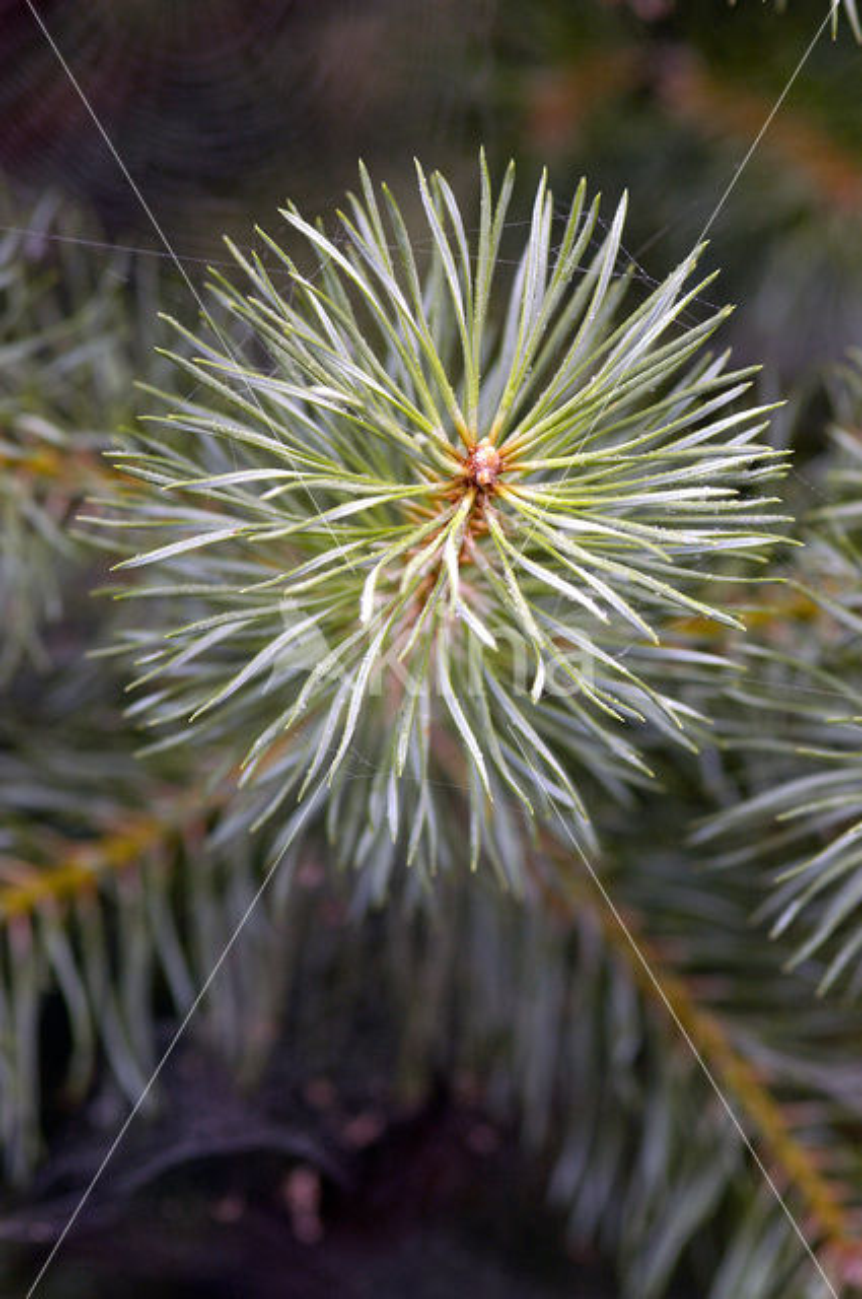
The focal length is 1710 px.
[request] What's the range from the camera to the pine branch at 441,520? In cm, please.
[reply] about 18.0 cm
[request] How far away from the viewer does the surface at 637,906 sit? In cm, please.
[reply] about 26.3 cm
[request] Is the surface at 481,459 nearer the camera than the surface at 3,21, or is it the reverse?
[reply] the surface at 481,459
[request] What is the Euclidean distance between the surface at 489,482 and the pine branch at 441,520? In cm, please.
[reply] about 0.7 cm
[request] From this vantage point, how far off is the surface at 489,482? In cm, please.
[reply] about 18.2 cm
[request] Distance, the surface at 481,459 to the surface at 3,21? In cm, please.
[reply] about 12.9 cm
